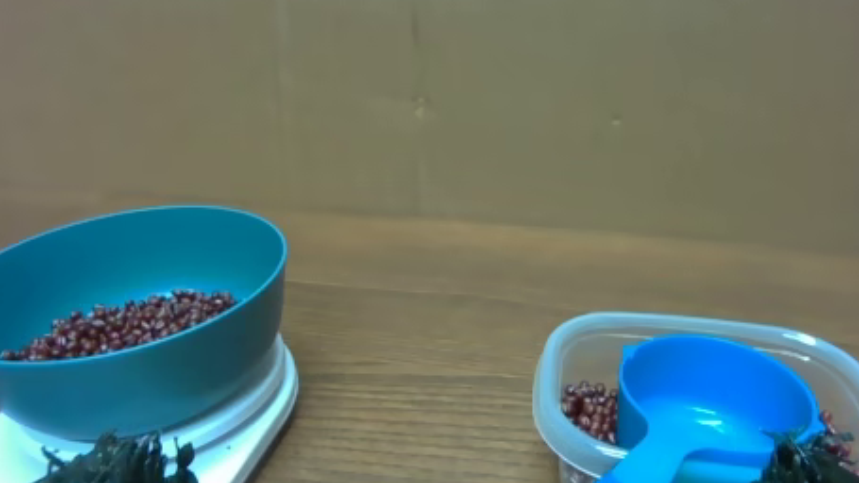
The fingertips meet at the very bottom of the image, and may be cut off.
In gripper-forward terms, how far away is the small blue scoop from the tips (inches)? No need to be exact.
7 inches.
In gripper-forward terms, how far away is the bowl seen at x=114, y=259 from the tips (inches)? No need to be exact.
11 inches.
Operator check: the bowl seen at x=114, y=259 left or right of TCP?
Left.
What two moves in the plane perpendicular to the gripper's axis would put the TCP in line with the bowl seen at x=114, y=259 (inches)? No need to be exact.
Left 9 inches, then down 4 inches.
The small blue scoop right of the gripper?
Yes.
